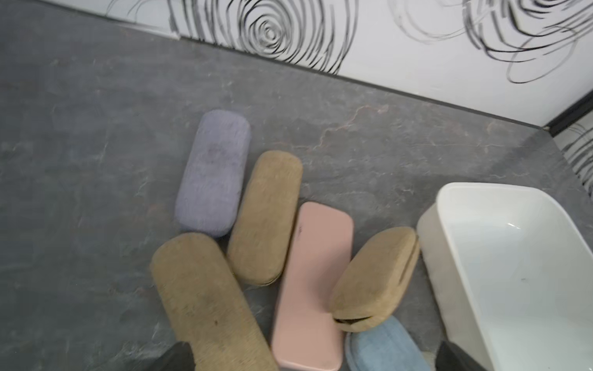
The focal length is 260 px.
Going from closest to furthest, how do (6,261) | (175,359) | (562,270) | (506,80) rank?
1. (175,359)
2. (6,261)
3. (562,270)
4. (506,80)

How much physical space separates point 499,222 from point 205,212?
44.5 cm

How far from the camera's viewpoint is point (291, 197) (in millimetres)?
303

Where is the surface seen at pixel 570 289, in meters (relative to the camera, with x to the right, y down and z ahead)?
(0.394, 0.139, 0.336)

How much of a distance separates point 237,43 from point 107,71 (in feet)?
0.704

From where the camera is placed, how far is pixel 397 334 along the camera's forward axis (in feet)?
0.727

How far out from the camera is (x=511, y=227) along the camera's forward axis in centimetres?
40.2

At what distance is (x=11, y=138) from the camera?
0.300 m

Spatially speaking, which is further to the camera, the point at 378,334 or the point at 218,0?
the point at 218,0

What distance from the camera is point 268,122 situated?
403 millimetres

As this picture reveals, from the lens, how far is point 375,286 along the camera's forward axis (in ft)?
0.730

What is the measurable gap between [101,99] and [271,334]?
0.336 meters

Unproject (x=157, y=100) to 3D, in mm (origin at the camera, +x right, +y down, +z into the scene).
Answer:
(-183, -105, 374)

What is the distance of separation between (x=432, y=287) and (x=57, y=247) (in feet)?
1.343

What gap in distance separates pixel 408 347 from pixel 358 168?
24.3 centimetres

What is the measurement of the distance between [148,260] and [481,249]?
44.0 centimetres

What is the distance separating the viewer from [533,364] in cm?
29.6

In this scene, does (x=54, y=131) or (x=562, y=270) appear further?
(x=562, y=270)

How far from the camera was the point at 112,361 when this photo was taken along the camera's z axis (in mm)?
220

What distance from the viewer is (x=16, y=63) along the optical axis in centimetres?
35.1

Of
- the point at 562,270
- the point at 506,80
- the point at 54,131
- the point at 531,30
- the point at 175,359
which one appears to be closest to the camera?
the point at 175,359

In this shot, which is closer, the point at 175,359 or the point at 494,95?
the point at 175,359

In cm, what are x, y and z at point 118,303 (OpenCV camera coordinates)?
(-15.9, 10.0, 24.3)
